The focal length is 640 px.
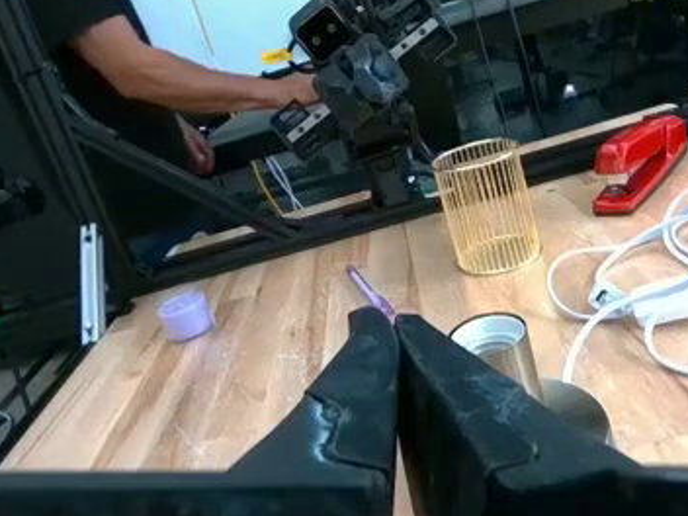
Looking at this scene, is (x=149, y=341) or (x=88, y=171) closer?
(x=149, y=341)

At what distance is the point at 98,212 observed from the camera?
76.8 centimetres

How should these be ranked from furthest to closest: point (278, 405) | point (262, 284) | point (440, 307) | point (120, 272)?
point (120, 272) > point (262, 284) > point (440, 307) > point (278, 405)

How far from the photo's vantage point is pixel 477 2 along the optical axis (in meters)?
1.03

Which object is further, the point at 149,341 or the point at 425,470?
the point at 149,341

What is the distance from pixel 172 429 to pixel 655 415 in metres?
0.33

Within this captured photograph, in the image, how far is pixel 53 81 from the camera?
72.3cm

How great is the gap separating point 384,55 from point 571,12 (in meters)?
0.59

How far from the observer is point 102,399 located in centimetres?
56.8

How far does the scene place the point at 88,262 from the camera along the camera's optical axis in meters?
0.75

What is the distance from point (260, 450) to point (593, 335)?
411mm

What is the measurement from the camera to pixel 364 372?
0.08m

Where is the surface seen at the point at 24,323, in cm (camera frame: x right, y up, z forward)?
(-42.9, -8.7, 84.5)

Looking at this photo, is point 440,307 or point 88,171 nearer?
point 440,307

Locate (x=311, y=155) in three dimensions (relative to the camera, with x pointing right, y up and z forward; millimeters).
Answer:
(-31, 98, 600)

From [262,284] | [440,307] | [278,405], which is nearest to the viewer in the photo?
[278,405]

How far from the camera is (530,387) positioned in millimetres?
317

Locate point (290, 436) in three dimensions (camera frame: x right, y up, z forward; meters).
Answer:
(-0.006, -0.018, 0.065)

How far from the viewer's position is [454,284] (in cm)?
56.9

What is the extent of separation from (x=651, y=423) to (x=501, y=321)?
0.336ft

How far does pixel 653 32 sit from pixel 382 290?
294.0 centimetres

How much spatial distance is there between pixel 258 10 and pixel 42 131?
2435 millimetres

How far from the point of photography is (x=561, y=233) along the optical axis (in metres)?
0.60
